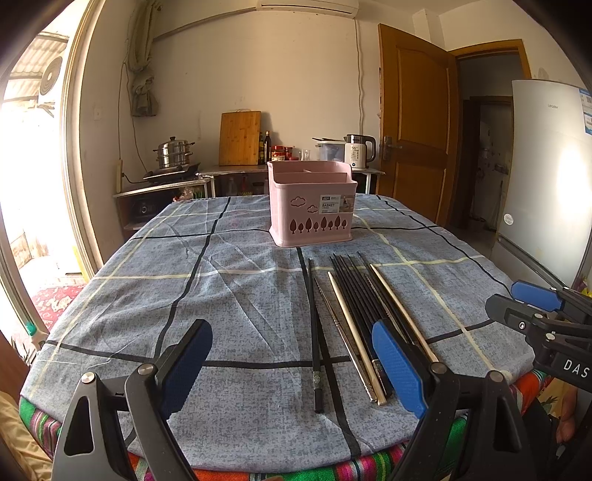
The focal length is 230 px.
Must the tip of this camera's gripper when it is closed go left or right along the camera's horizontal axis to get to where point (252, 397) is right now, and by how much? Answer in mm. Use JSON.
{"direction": "left", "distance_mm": 31}

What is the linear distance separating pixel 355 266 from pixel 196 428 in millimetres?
286

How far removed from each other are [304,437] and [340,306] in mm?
157

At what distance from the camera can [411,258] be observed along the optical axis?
35.0 cm

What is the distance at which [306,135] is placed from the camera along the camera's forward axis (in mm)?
1604

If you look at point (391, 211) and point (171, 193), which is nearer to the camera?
point (391, 211)

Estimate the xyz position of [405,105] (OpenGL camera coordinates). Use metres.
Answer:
(0.808, 1.106, -1.210)

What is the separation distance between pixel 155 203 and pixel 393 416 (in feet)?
5.566

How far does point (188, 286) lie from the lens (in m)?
0.282

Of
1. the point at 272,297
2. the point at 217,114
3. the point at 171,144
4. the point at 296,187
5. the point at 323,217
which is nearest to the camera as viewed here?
the point at 272,297

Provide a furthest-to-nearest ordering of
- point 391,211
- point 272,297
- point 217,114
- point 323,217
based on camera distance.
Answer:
point 217,114
point 391,211
point 323,217
point 272,297

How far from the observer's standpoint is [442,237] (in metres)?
0.429

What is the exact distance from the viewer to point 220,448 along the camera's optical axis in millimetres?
112

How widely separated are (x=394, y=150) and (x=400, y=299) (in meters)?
1.508

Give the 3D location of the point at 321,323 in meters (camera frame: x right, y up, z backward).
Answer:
(0.029, -0.068, -0.232)

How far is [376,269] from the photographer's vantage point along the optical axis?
32.4 centimetres

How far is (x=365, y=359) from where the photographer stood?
0.186m

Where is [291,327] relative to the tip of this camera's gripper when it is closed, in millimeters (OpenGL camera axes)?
(-1, -35, -96)

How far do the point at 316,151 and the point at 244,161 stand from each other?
0.576 meters

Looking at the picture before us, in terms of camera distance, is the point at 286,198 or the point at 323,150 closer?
the point at 286,198

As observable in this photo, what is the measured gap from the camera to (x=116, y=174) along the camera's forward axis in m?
1.128

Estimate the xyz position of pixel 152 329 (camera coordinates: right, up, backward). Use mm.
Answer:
(-154, -77, -207)

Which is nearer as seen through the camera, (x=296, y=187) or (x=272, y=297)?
(x=272, y=297)

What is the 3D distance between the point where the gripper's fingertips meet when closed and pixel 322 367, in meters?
0.084

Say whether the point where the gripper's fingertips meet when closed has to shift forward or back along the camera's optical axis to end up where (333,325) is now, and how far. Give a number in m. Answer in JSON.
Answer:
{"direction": "forward", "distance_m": 0.099}

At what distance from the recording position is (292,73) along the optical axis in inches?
53.07

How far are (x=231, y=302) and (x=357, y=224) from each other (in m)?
0.334
